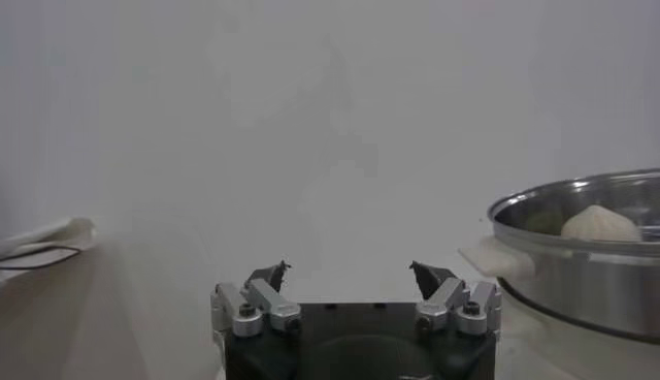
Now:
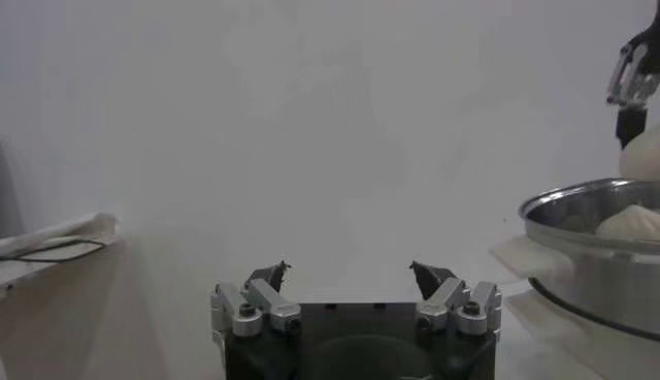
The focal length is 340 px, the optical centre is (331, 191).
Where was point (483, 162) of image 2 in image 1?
[459, 163]
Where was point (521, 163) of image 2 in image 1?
[495, 164]
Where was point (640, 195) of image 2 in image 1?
[600, 196]
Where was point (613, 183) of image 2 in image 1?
[574, 184]
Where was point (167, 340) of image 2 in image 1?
[148, 344]
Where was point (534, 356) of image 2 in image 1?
[506, 351]
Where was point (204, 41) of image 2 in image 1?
[182, 44]
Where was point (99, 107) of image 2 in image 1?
[74, 110]
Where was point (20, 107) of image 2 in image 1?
out of view
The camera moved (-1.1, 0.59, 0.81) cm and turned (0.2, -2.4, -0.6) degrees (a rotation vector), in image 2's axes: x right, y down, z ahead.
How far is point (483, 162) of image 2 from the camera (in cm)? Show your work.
Match in image 1: (459, 163)
Lens distortion: small
Corrected for the turn = (459, 163) rotated by (-0.2, 2.4, 0.6) degrees = (476, 165)
Shift in x = 476 − 483 = -7 px, too small to triangulate
Depth ≈ 67.7 cm
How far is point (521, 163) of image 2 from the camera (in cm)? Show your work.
Match in image 1: (495, 164)
Lens distortion: small
Corrected for the turn = (495, 164) rotated by (-0.2, 2.4, 0.6) degrees = (513, 166)
Shift in x = 513 − 521 = -8 px, too small to triangulate
Depth ≈ 68.1 cm
